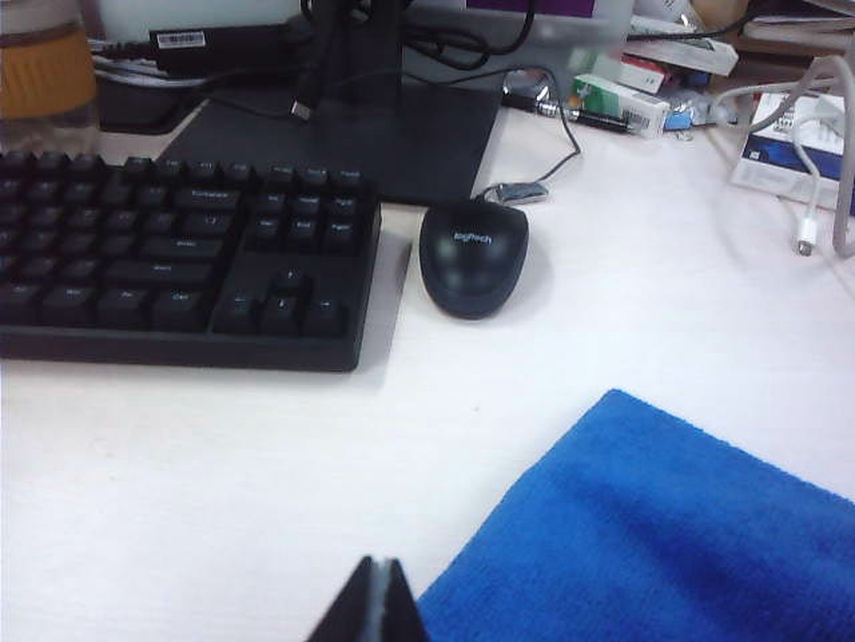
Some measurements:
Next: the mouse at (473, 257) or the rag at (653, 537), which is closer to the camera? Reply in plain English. Should be the rag.
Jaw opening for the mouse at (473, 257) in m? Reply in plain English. Approximately 0.057 m.
